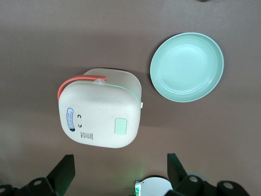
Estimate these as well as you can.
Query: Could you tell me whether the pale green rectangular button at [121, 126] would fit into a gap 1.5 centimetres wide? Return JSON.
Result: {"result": false}
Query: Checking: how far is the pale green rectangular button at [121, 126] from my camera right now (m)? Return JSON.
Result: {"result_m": 0.352}
